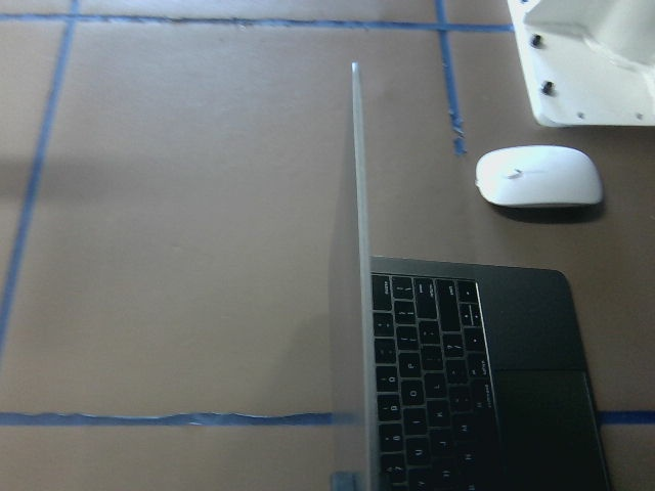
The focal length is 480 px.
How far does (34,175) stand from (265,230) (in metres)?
0.221

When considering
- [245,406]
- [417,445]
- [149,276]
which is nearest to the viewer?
[417,445]

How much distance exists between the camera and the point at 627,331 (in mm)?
400

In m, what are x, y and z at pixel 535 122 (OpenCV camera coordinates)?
(0.207, -0.126, 0.474)

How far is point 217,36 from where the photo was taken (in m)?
0.504

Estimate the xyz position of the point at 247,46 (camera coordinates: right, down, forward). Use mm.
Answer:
(-85, -212, 501)

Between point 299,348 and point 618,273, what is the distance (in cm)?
28.7

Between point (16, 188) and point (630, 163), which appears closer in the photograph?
point (16, 188)

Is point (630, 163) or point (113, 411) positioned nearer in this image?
point (113, 411)

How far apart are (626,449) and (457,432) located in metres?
0.136

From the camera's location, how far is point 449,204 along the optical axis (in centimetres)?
44.0

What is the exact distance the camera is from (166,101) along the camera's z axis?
47.1 centimetres

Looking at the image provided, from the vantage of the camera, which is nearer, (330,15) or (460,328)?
(460,328)

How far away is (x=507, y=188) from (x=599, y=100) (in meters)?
0.157

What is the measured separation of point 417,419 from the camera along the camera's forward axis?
14.08 inches

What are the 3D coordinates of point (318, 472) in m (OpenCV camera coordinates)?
(-0.007, 0.168, 0.357)

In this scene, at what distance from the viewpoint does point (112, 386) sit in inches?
14.78

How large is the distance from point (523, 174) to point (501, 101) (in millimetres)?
96

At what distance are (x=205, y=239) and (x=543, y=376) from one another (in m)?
0.303

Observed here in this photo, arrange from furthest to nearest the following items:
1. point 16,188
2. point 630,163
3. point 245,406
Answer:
point 630,163, point 16,188, point 245,406

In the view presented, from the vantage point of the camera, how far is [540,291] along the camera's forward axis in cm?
40.6

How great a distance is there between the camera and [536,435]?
14.17 inches

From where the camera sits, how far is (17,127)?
0.455 meters
